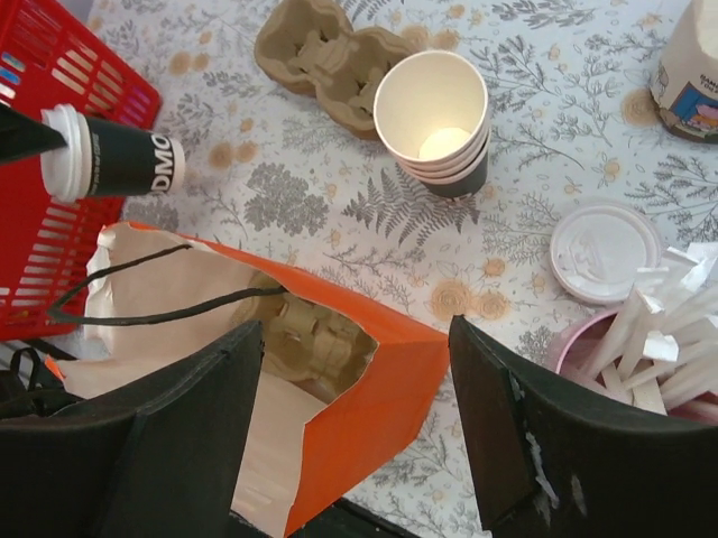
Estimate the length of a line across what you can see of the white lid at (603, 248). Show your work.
Physical span ≈ 9.3 cm
Edges: (565, 288), (638, 213)
Span in the image = sqrt((638 - 565)^2 + (288 - 213)^2) = 105 px
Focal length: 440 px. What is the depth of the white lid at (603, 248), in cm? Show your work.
Distance = focal length * physical span / span in the image = 440 * 9.3 / 105 = 39.0 cm
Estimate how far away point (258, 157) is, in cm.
57.4
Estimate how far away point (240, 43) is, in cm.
61.5
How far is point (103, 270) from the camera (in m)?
0.307
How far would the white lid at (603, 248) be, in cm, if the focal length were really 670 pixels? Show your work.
Distance = focal length * physical span / span in the image = 670 * 9.3 / 105 = 59.3 cm
